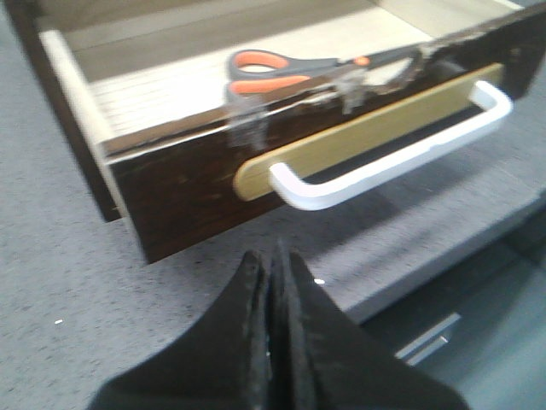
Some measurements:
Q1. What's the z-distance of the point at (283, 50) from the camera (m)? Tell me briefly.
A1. Its depth is about 0.368 m.

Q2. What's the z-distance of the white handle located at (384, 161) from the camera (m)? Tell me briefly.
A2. Its depth is about 0.221 m.

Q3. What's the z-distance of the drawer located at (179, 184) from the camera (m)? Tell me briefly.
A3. Its depth is about 0.196 m.

